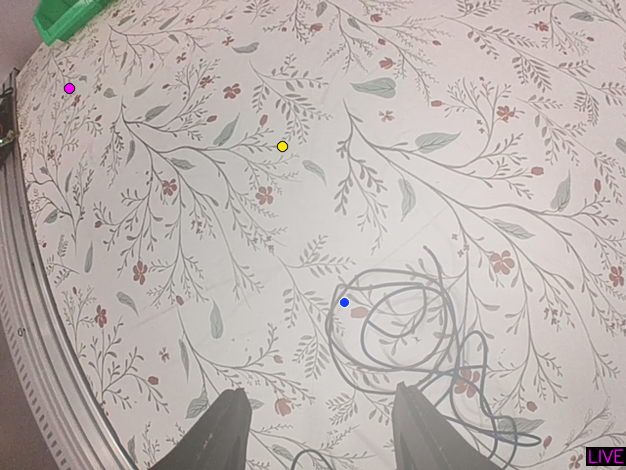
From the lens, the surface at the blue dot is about 201 millimeters away.
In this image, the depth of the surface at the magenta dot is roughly 349 millimeters.
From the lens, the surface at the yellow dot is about 236 millimeters away.
